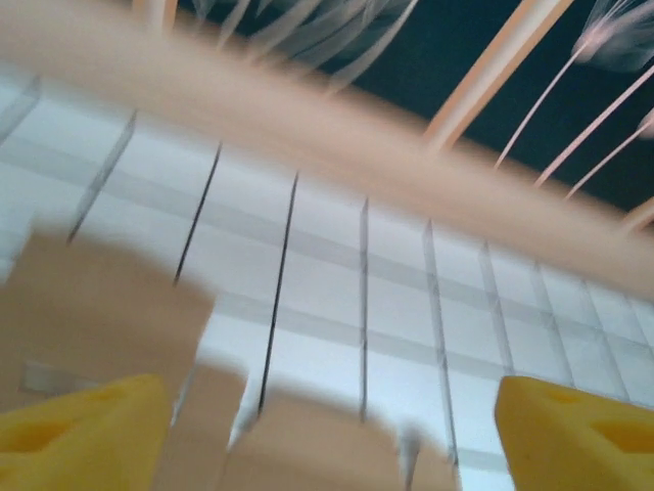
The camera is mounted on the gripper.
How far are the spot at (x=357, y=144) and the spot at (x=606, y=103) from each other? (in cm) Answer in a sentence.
Between the spot at (x=357, y=144) and the spot at (x=606, y=103), the distance is 29.1 cm.
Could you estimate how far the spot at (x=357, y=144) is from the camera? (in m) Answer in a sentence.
The range from the camera to the spot at (x=357, y=144) is 0.522 m.
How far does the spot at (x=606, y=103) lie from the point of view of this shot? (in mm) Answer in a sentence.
The distance between the lens and the spot at (x=606, y=103) is 460 mm.
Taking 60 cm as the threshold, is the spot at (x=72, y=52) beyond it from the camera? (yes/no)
No
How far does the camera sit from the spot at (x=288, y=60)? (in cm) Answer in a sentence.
Looking through the camera, the spot at (x=288, y=60) is about 44.2 cm away.
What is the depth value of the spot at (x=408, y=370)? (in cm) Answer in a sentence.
Seen from the camera, the spot at (x=408, y=370) lies at a depth of 42.7 cm.
